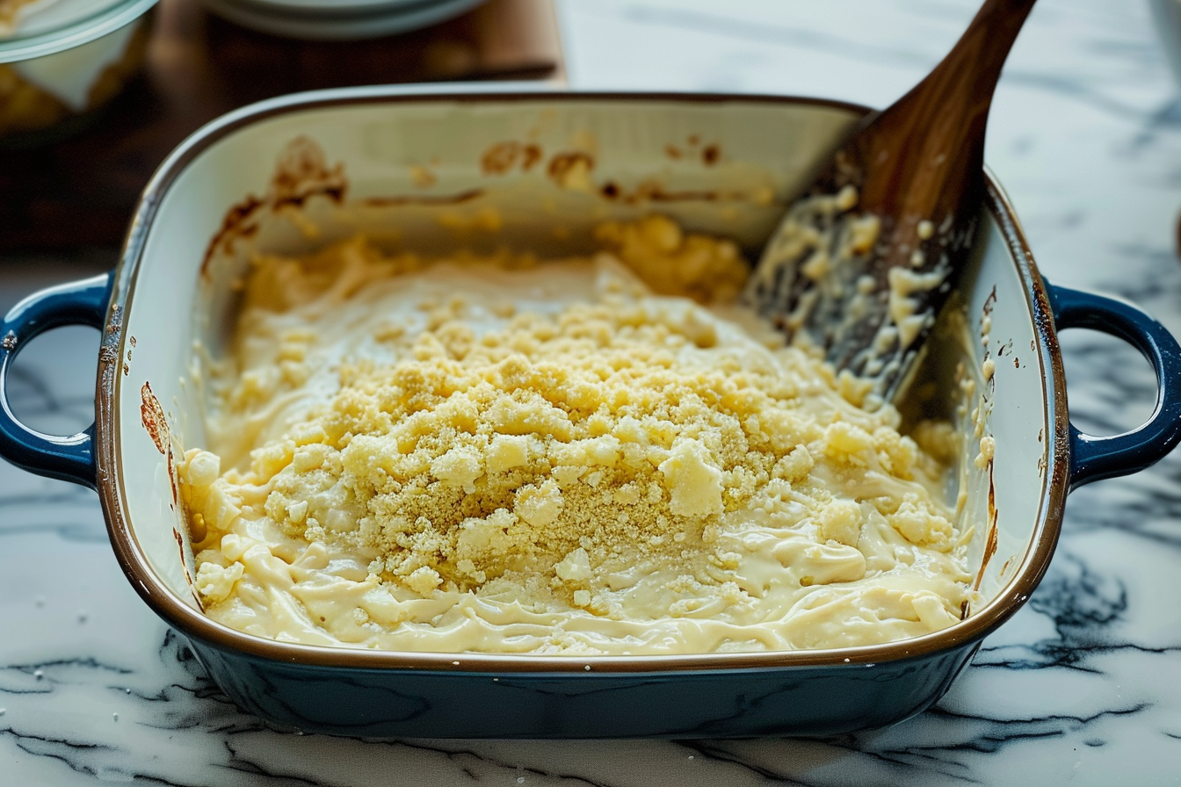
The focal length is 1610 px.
How long does the dish rim measure from end to end? Give it in inches. Answer: 9.8
